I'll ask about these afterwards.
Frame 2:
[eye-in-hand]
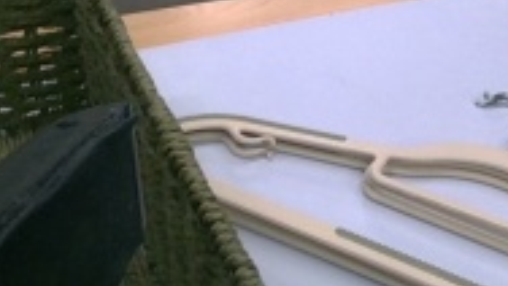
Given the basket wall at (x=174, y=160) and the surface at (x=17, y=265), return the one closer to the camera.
The surface at (x=17, y=265)
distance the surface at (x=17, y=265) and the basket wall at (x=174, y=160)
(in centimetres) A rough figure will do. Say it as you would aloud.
Thirteen centimetres
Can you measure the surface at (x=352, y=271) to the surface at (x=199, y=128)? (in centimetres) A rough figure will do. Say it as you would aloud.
Fourteen centimetres
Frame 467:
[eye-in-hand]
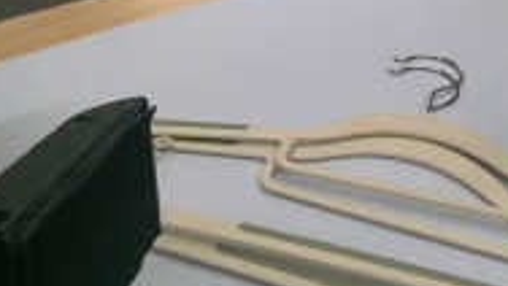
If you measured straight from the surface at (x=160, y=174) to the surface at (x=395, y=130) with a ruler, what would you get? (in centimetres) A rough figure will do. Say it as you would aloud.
Fourteen centimetres
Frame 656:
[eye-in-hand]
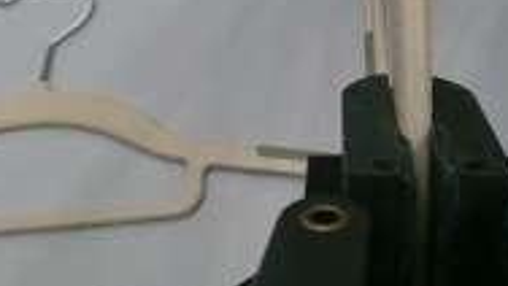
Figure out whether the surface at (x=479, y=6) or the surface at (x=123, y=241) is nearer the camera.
The surface at (x=123, y=241)
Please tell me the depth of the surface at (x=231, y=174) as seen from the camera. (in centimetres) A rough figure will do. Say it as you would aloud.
Twenty-five centimetres
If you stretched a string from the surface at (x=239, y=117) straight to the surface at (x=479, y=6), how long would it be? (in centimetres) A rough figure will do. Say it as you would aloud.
Fourteen centimetres
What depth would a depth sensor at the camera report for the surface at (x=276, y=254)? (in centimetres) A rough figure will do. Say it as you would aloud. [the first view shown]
Thirty-two centimetres
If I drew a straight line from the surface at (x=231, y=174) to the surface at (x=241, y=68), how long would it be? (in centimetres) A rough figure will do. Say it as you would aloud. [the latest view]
Six centimetres
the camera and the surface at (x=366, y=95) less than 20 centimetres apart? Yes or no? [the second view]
No
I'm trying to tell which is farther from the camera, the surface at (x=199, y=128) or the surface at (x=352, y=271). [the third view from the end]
The surface at (x=199, y=128)
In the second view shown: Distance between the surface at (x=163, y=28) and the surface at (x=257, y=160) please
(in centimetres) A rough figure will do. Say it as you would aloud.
Seventeen centimetres
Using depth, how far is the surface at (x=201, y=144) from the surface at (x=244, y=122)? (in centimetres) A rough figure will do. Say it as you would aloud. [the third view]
Two centimetres
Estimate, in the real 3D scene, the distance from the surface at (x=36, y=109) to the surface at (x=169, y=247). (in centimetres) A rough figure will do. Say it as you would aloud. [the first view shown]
Eighteen centimetres
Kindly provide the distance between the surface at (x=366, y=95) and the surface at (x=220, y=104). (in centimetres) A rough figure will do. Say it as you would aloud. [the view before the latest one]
Ten centimetres
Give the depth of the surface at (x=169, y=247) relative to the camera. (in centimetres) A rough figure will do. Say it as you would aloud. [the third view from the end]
Twenty-four centimetres
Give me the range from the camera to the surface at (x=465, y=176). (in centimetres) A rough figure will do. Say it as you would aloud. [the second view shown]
Thirty-three centimetres
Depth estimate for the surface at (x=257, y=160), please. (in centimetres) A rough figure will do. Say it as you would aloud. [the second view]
Thirty-five centimetres
